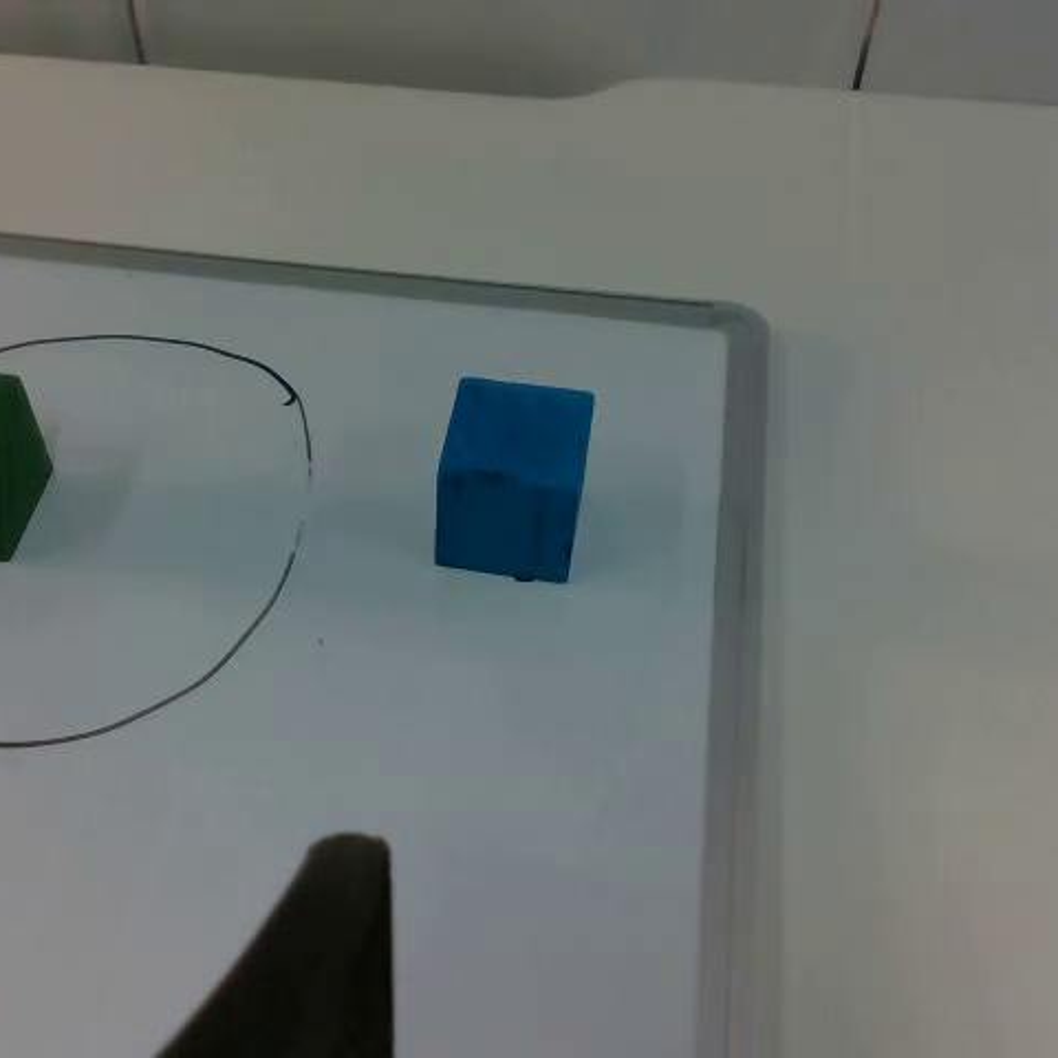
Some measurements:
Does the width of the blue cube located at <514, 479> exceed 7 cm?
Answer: no
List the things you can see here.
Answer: I can see a blue block, part of a green object, a whiteboard with a curved line drawn on it, and a dark pointed shape at the bottom.
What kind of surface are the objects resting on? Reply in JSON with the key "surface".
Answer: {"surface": "whiteboard with a grey frame"}
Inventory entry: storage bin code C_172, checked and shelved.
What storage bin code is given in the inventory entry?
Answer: The storage bin code is C_172.
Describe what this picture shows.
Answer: A blue block sits near the corner of a grey-framed whiteboard, to the right of a hand-drawn dark curve around part of a green object, with a dark pointed shape at the bottom edge.
